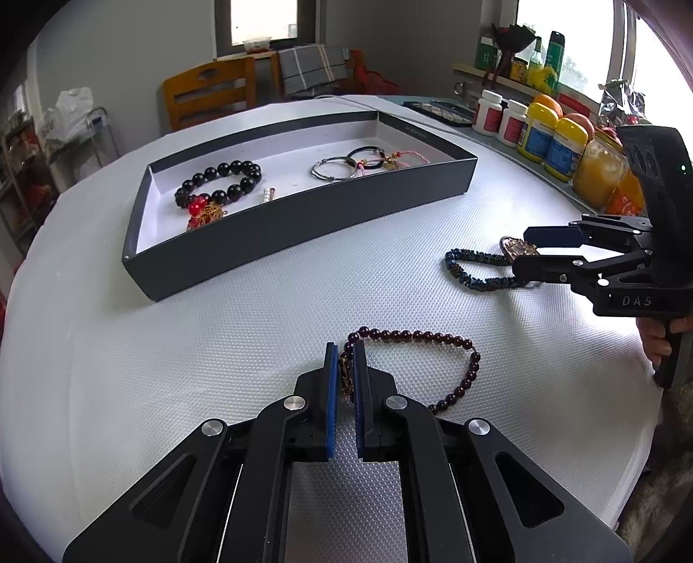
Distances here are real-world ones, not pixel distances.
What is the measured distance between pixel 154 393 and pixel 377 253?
0.539 ft

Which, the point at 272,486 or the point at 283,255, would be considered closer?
the point at 272,486

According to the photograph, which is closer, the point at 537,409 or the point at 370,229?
the point at 537,409

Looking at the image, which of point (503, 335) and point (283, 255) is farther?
point (283, 255)

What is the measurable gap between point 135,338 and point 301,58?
1.216 meters

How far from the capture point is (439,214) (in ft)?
0.702

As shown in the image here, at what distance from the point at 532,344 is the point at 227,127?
521mm

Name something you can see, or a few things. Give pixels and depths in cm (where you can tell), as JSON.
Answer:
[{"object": "white textured tablecloth", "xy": [217, 347], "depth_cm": 13.1}, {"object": "dark garnet-red round-bead bracelet", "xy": [438, 364]}, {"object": "white floor", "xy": [303, 289], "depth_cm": 15.8}, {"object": "black large-bead bracelet", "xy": [221, 182]}, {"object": "thin silver bangle", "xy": [332, 169]}]

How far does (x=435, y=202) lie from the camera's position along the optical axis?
0.742 feet

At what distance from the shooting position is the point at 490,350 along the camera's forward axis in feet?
0.437

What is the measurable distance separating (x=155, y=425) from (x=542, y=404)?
210mm

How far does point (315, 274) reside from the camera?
0.165 metres

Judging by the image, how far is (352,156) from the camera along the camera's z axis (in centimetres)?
27.7

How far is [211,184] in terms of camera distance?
0.236 metres

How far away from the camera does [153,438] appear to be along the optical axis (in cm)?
9.3

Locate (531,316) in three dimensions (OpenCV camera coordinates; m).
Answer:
(0.125, 0.020, 0.149)

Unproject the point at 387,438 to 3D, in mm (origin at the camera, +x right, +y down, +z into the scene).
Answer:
(12, 44, 67)

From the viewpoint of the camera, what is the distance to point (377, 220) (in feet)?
0.665
